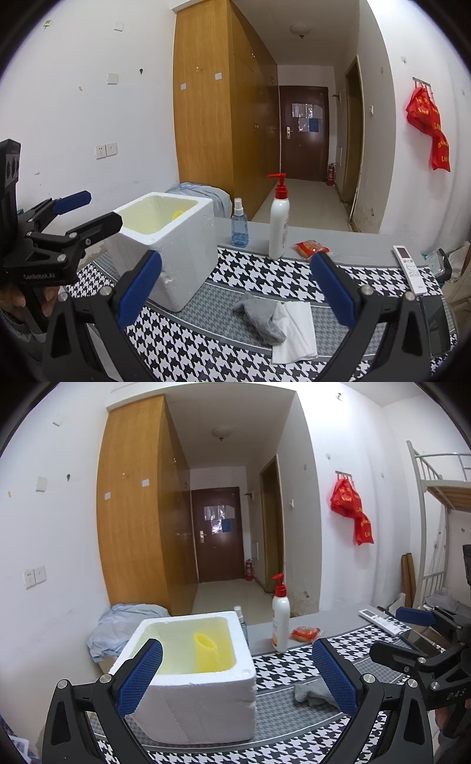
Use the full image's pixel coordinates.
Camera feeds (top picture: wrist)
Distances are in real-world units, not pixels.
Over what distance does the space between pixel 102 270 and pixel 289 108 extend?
3.88m

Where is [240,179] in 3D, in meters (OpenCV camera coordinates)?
(0.039, -0.195, 1.672)

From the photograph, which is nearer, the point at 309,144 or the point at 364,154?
the point at 364,154

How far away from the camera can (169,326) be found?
0.789 feet

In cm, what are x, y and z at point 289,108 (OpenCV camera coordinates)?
(111.1, -188.4, 328.3)

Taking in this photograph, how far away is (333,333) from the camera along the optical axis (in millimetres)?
204

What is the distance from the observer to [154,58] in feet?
3.56

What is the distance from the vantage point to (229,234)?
1.723 feet

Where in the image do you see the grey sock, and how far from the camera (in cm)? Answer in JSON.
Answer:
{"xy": [260, 317], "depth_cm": 21.7}

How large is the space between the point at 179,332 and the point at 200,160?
1494 mm

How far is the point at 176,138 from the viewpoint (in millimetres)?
1599

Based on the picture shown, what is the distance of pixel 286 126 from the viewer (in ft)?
11.33

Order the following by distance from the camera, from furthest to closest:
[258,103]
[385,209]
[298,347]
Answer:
1. [258,103]
2. [385,209]
3. [298,347]

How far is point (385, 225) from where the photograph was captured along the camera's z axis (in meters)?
1.03

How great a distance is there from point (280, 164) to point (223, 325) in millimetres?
3794

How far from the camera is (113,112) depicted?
927 mm

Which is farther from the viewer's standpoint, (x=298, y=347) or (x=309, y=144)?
(x=309, y=144)

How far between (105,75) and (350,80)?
2.87 metres
